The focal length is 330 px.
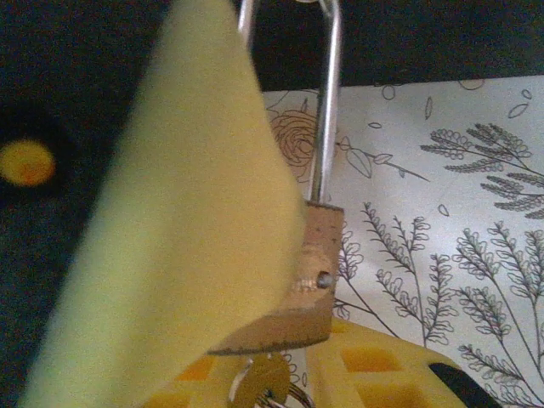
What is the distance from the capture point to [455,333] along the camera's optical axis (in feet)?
0.321

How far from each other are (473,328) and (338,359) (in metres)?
0.056

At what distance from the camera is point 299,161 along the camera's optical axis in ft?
0.377

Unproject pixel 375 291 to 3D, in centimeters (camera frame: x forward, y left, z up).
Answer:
(10.3, -3.1, -2.7)

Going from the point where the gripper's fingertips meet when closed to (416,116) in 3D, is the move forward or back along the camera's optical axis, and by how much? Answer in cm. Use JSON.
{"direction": "forward", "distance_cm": 2.1}

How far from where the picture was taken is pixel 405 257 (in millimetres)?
104

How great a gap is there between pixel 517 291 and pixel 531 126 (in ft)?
0.179

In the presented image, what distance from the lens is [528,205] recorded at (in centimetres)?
10.3

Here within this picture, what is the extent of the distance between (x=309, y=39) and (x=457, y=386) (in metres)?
0.114

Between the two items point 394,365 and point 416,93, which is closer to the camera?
point 394,365

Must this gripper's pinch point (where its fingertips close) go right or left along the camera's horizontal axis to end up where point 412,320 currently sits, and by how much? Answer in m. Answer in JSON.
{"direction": "right", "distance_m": 0.041}

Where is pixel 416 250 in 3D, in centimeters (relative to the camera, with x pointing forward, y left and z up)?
(10.4, -4.5, -1.5)

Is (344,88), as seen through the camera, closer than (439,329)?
No

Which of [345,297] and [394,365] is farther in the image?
[345,297]

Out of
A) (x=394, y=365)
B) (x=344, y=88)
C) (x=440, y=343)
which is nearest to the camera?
(x=394, y=365)

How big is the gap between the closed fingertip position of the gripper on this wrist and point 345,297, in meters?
0.024

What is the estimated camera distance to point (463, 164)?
4.27 inches

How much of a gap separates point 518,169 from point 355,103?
57 millimetres

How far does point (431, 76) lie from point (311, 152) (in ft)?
0.166

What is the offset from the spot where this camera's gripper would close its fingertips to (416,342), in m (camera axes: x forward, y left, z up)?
(0.005, -0.041, -0.006)

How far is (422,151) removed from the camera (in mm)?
111

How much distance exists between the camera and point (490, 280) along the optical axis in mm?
100

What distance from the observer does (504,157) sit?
0.107m

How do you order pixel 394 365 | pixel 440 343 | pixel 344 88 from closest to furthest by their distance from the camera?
pixel 394 365 < pixel 440 343 < pixel 344 88

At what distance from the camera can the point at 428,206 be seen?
107mm

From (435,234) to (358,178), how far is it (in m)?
0.030

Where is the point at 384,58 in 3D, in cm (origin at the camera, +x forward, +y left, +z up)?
(11.9, -4.0, 5.2)
